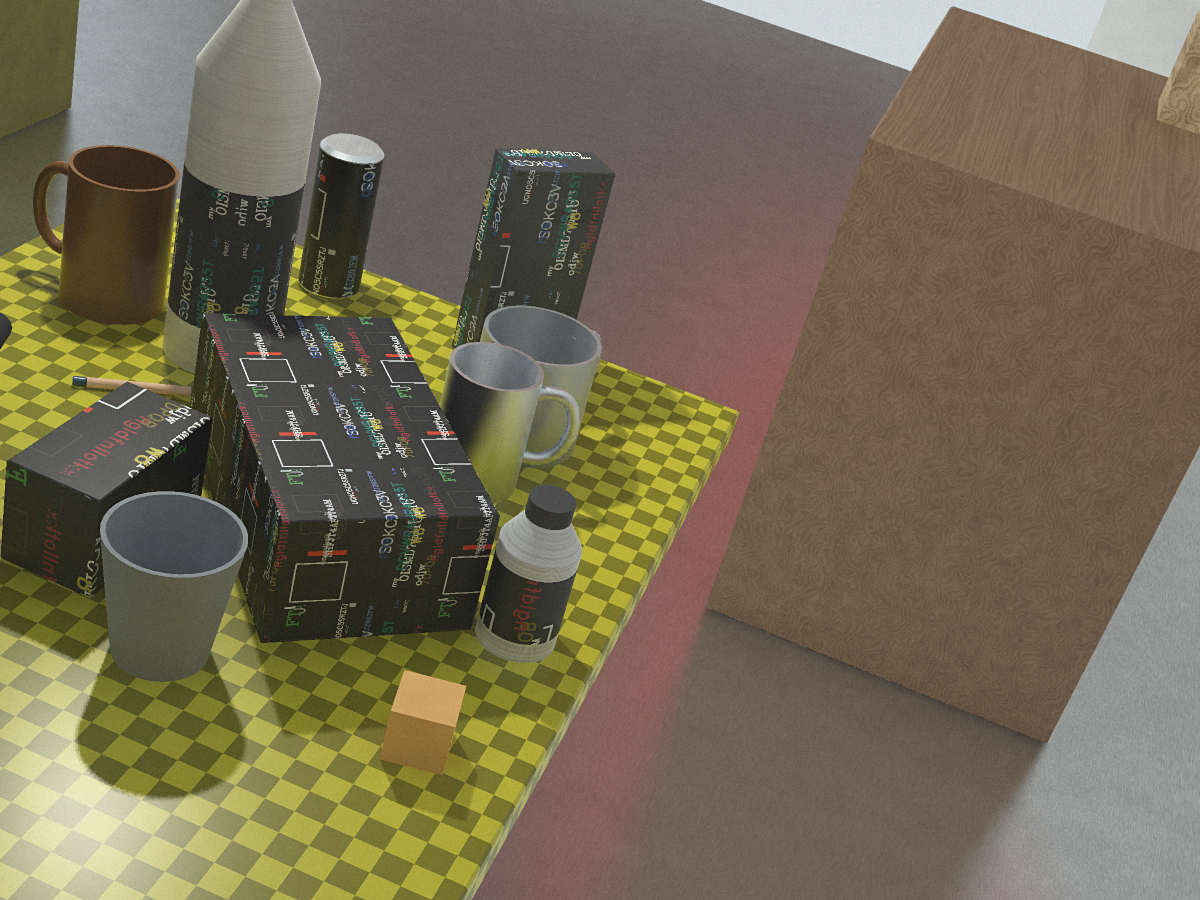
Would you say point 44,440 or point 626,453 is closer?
point 44,440

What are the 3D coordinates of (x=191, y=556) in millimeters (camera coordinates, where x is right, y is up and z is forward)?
(-244, -64, 965)

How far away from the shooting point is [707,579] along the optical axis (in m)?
2.554

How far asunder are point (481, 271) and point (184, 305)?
9.42 inches

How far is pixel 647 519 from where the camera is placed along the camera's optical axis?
1212 mm

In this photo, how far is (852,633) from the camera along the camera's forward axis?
2421 millimetres

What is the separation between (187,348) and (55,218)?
6.516 feet

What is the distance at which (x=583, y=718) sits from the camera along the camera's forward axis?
220.0 centimetres

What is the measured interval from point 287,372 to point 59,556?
0.196 meters

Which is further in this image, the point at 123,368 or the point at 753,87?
the point at 753,87

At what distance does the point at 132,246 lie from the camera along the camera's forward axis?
123.1cm

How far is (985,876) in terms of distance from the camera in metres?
2.128

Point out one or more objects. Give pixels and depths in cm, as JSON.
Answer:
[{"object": "box", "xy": [534, 235], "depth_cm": 128.5}, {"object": "mug", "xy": [500, 412], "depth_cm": 113.4}]

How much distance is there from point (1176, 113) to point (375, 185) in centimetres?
160.0

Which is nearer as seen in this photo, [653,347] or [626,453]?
[626,453]

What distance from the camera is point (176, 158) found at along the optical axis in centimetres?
339.3

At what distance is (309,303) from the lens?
136.8cm

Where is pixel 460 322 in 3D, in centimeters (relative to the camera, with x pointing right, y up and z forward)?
(-11.6, 10.6, 134.5)
